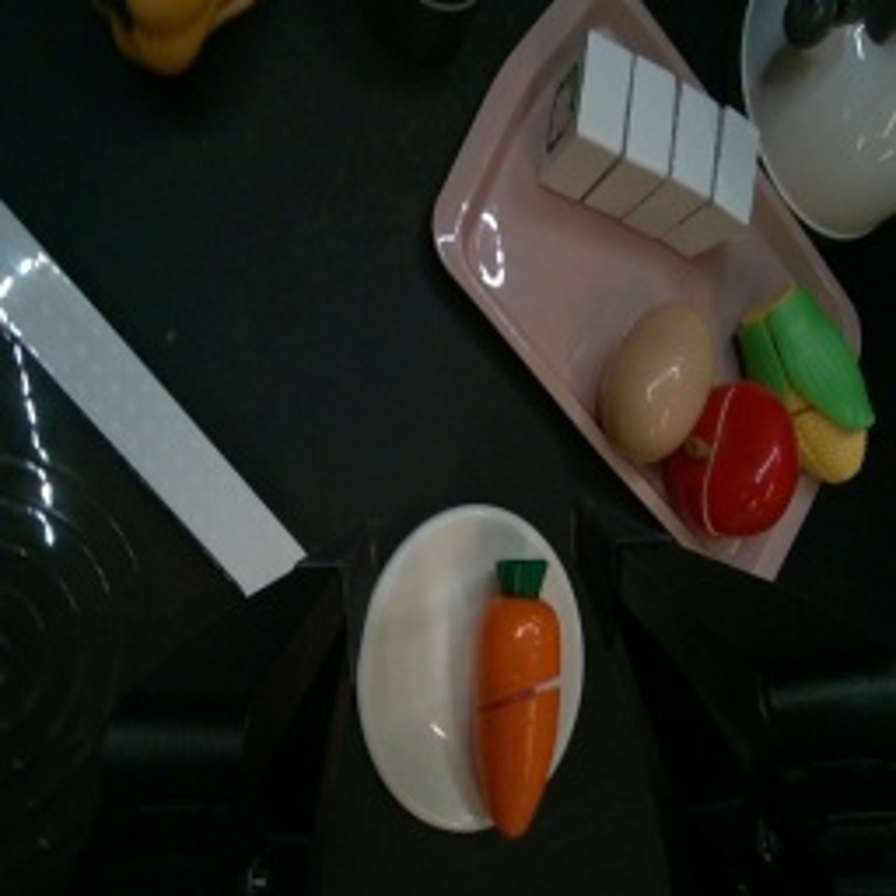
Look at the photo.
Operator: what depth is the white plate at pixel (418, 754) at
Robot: ~21.1 centimeters
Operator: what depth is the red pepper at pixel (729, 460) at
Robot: ~23.2 centimeters
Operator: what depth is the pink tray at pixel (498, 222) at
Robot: ~24.9 centimeters
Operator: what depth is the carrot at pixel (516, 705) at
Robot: ~19.6 centimeters
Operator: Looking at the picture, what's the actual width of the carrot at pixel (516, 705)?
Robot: ~2.8 centimeters
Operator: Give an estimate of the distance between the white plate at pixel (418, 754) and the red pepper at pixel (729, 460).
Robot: ~15.8 centimeters
